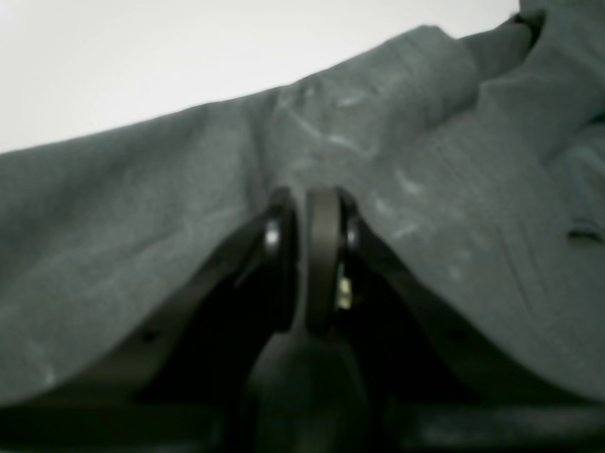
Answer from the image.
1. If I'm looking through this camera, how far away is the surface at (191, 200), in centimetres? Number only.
13.1
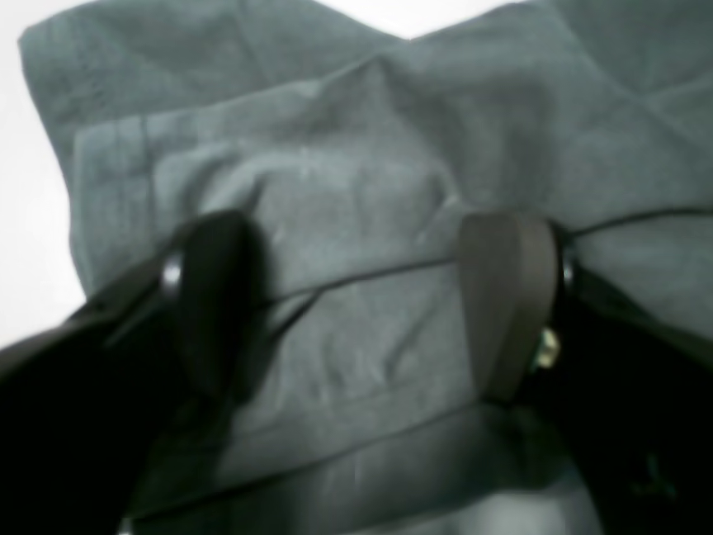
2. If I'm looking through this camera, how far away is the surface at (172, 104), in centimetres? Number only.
12.2
